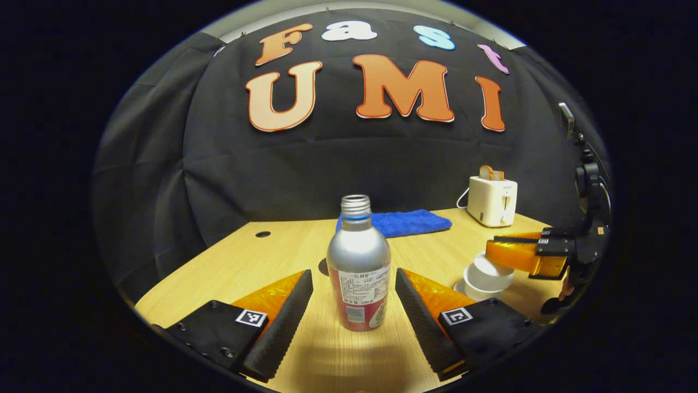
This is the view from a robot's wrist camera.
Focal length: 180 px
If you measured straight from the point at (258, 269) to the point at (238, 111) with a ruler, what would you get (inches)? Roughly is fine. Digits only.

22

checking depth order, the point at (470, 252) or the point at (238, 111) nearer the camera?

point at (470, 252)

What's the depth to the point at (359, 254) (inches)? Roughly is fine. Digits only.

5

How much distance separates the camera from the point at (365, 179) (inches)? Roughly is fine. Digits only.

21

